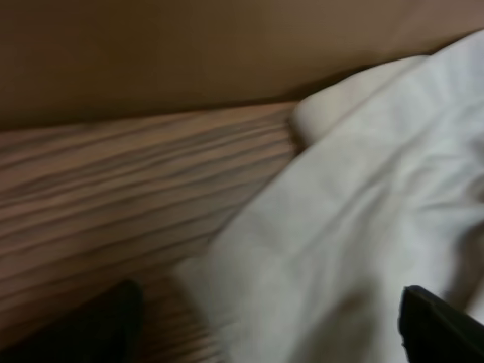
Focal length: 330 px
<question>Which way and how far, horizontally and vertically, to line the fingers up with the white fabric at (x=435, y=198)?
A: right by 7 centimetres, then up by 0 centimetres
B: left by 7 centimetres, then up by 0 centimetres</question>
<answer>A: right by 7 centimetres, then up by 0 centimetres</answer>
<question>how much further forward from the jaw tips to the white fabric at (x=435, y=198)
A: 6 centimetres
B: 16 centimetres
C: 10 centimetres
D: 4 centimetres</question>
<answer>A: 6 centimetres</answer>
